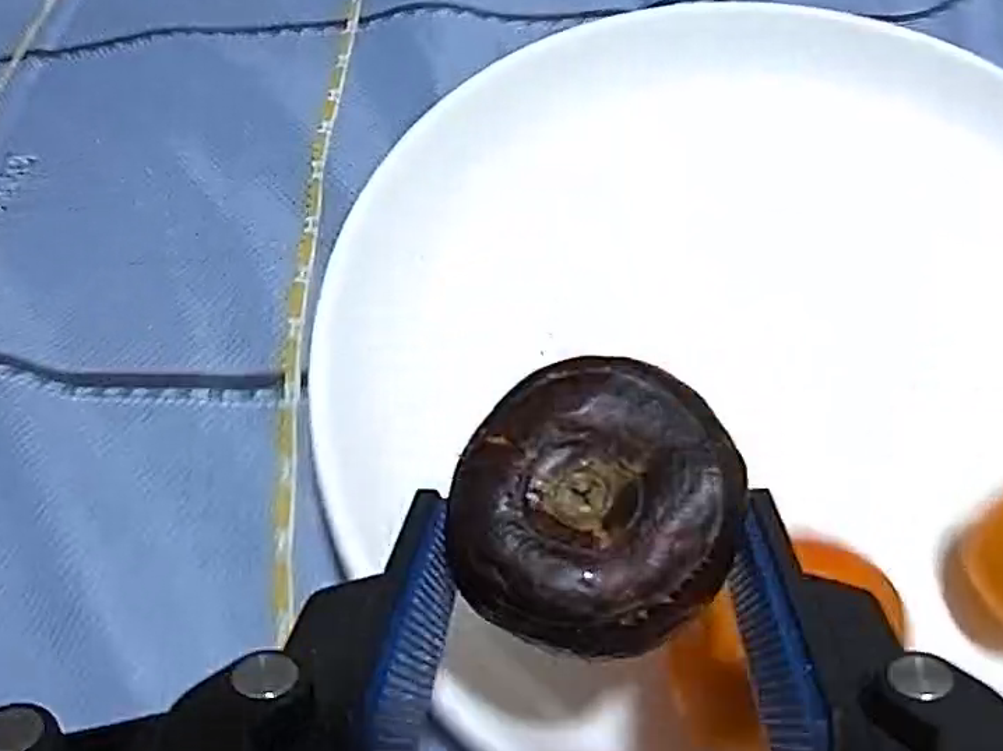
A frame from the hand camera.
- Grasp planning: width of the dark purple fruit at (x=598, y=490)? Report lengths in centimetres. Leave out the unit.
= 3.9
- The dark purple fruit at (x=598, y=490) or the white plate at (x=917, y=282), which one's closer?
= dark purple fruit
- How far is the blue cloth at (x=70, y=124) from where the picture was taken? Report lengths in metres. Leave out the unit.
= 0.274
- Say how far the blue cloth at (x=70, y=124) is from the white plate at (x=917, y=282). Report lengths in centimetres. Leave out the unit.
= 29.8
